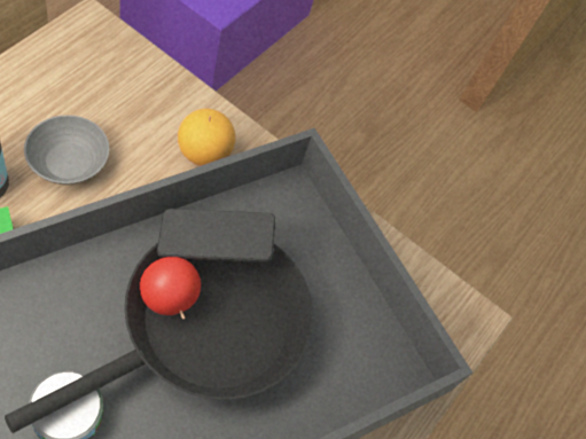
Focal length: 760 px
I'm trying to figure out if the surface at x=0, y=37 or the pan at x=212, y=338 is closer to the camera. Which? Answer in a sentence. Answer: The closer one is the pan at x=212, y=338.
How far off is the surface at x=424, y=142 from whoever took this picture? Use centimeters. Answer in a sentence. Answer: I'd estimate 236.1 cm.
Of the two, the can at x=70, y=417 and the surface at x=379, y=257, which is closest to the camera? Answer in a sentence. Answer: The can at x=70, y=417 is in front.
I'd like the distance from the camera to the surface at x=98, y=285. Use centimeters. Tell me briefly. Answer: Roughly 98.4 cm from the viewpoint.
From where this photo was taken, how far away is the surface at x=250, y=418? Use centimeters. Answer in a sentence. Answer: It's 93.6 cm away.
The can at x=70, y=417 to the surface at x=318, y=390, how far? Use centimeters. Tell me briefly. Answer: Approximately 31.0 cm.
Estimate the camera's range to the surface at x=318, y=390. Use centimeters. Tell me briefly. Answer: Approximately 97.3 cm.
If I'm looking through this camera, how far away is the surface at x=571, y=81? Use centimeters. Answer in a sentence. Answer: I'd estimate 261.9 cm.
